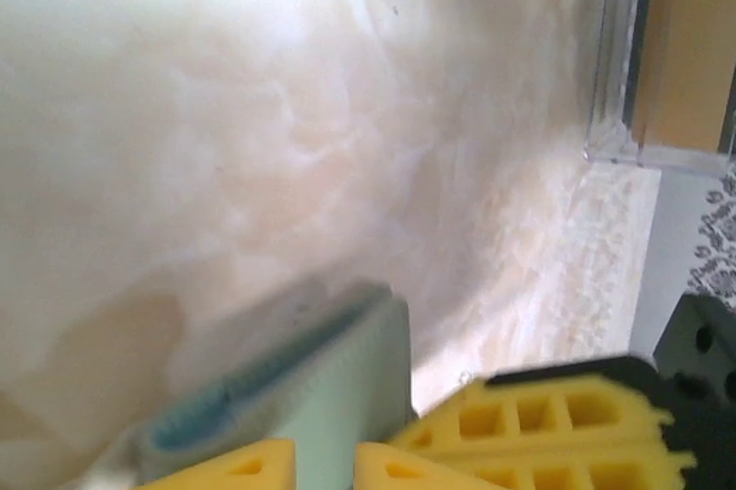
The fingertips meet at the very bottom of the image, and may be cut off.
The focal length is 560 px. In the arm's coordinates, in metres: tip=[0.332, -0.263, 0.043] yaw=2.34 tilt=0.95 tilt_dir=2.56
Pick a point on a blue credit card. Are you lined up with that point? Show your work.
Blue credit card: at (197, 415)
Spot straight below the gripper: (234, 425)
Offset right in the picture ≈ -0.004 m
Offset up in the picture ≈ 0.003 m
Picture right, in the arm's axes = (cos(yaw), sin(yaw)) = (cos(2.34), sin(2.34)) = (-0.696, 0.718)
Picture up, in the arm's axes = (-sin(yaw), cos(yaw)) = (-0.718, -0.696)
Move = offset right · picture right + offset up · picture up = -0.004 · (-0.696, 0.718) + 0.003 · (-0.718, -0.696) = (0.001, -0.005) m
New position = tip + move = (0.332, -0.263) + (0.001, -0.005) = (0.333, -0.268) m
Distance to move = √(0.001² + (-0.005)²) = 0.005 m
Lined up (within 0.02 m)? 0.005 < 0.02, so yes
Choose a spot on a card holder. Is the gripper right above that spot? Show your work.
Card holder: at (352, 373)
Spot straight below the gripper: (234, 425)
Offset right in the picture ≈ 0.027 m
Offset up in the picture ≈ 0.003 m
Picture right, in the arm's axes = (cos(yaw), sin(yaw)) = (cos(2.34), sin(2.34)) = (-0.696, 0.718)
Picture up, in the arm's axes = (-sin(yaw), cos(yaw)) = (-0.718, -0.696)
Move = offset right · picture right + offset up · picture up = 0.027 · (-0.696, 0.718) + 0.003 · (-0.718, -0.696) = (-0.021, 0.017) m
New position = tip + move = (0.332, -0.263) + (-0.021, 0.017) = (0.311, -0.246) m
Distance to move = √((-0.021)² + 0.017²) = 0.027 m
Lined up (within 0.02 m)? 0.027 ≥ 0.02, so no
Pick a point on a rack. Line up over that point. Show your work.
Rack: at (620, 62)
Spot straight below the gripper: (234, 425)
Offset right in the picture ≈ 0.278 m
Offset up in the picture ≈ 0.083 m
Picture right, in the arm's axes = (cos(yaw), sin(yaw)) = (cos(2.34), sin(2.34)) = (-0.696, 0.718)
Picture up, in the arm's axes = (-sin(yaw), cos(yaw)) = (-0.718, -0.696)
Move = offset right · picture right + offset up · picture up = 0.278 · (-0.696, 0.718) + 0.083 · (-0.718, -0.696) = (-0.253, 0.142) m
New position = tip + move = (0.332, -0.263) + (-0.253, 0.142) = (0.079, -0.121) m
Distance to move = √((-0.253)² + 0.142²) = 0.290 m
Lined up to begin with (within 0.02 m)? 0.290 ≥ 0.02, so no
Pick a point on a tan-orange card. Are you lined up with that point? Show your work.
Tan-orange card: at (705, 48)
Spot straight below the gripper: (234, 425)
Offset right in the picture ≈ 0.250 m
Offset up in the picture ≈ 0.086 m
Picture right, in the arm's axes = (cos(yaw), sin(yaw)) = (cos(2.34), sin(2.34)) = (-0.696, 0.718)
Picture up, in the arm's axes = (-sin(yaw), cos(yaw)) = (-0.718, -0.696)
Move = offset right · picture right + offset up · picture up = 0.250 · (-0.696, 0.718) + 0.086 · (-0.718, -0.696) = (-0.236, 0.120) m
New position = tip + move = (0.332, -0.263) + (-0.236, 0.120) = (0.096, -0.143) m
Distance to move = √((-0.236)² + 0.120²) = 0.265 m
Lined up (within 0.02 m)? 0.265 ≥ 0.02, so no
